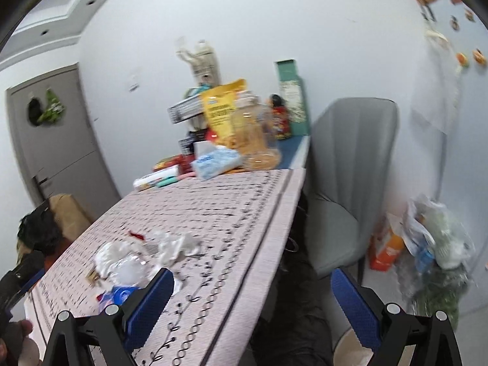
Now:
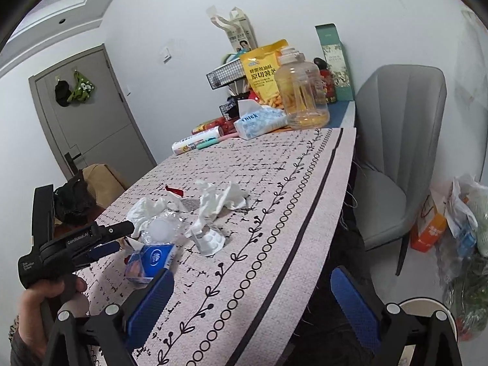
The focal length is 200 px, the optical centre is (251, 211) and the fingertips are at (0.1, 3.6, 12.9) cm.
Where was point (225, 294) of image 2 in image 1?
[184, 329]
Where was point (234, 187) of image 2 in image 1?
[188, 236]
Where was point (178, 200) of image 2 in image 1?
[140, 245]
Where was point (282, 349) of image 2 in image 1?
out of view
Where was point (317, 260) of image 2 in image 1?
[257, 301]
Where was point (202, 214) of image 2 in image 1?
[162, 260]
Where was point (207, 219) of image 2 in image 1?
[166, 266]
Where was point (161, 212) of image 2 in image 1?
[126, 255]
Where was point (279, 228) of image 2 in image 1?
[226, 273]
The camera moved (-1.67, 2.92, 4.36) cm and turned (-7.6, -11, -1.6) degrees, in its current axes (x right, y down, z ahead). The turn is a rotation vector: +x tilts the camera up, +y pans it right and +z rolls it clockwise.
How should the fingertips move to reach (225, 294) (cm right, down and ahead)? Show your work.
Same point in image 1: (184, 329)
Lens distortion: too large to triangulate
Depth ~ 18.1 cm
Right of the camera ~ -2.5 cm
Down from the camera ~ 8.1 cm
From the fingertips = (right, down, depth) - fingertips = (-2.5, 8.1, 18.1) - (0.1, 3.6, 12.9) = (-2.6, 4.5, 5.2) cm
Between the fingers? no
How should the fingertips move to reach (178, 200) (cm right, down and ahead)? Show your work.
Same point in image 1: (140, 245)
Lens distortion: too large to triangulate
Depth ~ 30.9 cm
Right of the camera ~ -11.8 cm
Down from the camera ~ -1.9 cm
From the fingertips = (right, down, depth) - fingertips = (-11.8, -1.9, 30.9) - (0.1, 3.6, 12.9) = (-11.9, -5.5, 18.0) cm
Between the fingers? no
